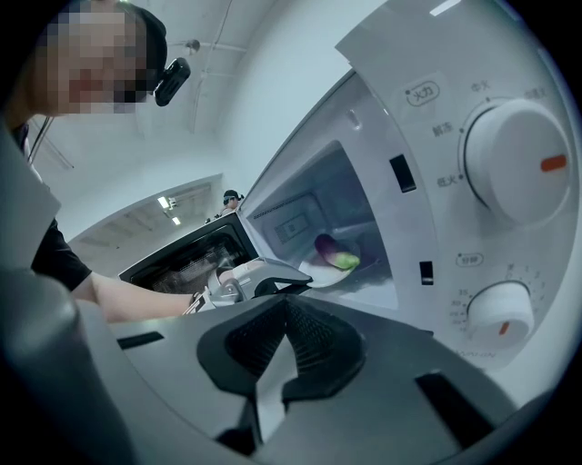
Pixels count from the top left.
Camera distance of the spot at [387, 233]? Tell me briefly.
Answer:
About 0.10 metres from the camera.
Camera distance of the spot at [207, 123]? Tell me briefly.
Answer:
About 1.96 metres from the camera.
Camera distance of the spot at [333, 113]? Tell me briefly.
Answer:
About 0.08 metres from the camera.
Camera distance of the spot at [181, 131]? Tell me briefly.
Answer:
About 1.85 metres from the camera.
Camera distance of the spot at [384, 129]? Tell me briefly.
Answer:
About 0.06 metres from the camera.
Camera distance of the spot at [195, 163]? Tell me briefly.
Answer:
About 1.98 metres from the camera.
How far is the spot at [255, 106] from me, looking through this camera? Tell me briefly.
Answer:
It's 1.31 metres away.
